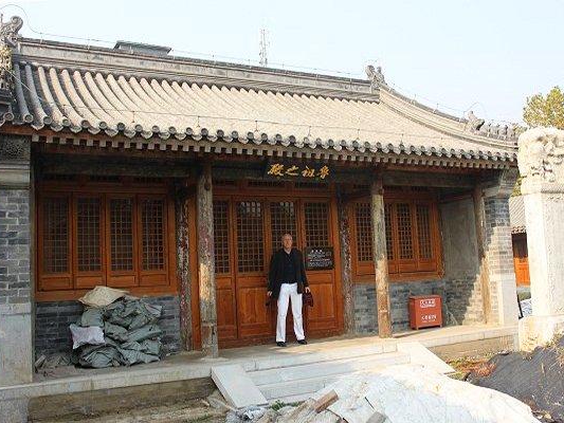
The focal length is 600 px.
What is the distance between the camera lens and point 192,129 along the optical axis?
689cm

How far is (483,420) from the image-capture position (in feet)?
14.7

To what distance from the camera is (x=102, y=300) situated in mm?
7710

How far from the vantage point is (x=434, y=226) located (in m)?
10.7

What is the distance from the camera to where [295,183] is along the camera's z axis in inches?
377

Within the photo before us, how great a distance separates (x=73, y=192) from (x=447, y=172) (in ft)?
18.7

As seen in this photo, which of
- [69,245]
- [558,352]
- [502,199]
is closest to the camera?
[558,352]

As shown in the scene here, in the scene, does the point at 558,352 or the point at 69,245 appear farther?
the point at 69,245

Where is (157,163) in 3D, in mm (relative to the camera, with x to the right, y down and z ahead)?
(-1616, -623, 7839)

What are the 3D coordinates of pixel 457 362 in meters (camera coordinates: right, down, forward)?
(2.52, 2.16, 8.64)

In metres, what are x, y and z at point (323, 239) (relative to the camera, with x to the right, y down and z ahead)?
(0.67, 0.45, 9.74)

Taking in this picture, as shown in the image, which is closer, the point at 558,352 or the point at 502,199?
the point at 558,352

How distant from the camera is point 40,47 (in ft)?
32.9

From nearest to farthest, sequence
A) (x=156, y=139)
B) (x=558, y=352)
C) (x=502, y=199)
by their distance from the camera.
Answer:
(x=558, y=352), (x=156, y=139), (x=502, y=199)

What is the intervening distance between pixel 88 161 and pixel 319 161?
3068mm

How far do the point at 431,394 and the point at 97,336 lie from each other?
169 inches

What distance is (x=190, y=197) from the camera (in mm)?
8554

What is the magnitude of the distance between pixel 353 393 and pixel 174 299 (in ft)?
14.2

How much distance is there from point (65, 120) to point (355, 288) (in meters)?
5.37

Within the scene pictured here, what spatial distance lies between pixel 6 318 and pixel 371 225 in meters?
5.36

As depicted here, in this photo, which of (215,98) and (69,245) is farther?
(215,98)

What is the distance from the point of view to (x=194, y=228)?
8.65 m

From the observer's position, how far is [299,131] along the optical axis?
28.4 ft
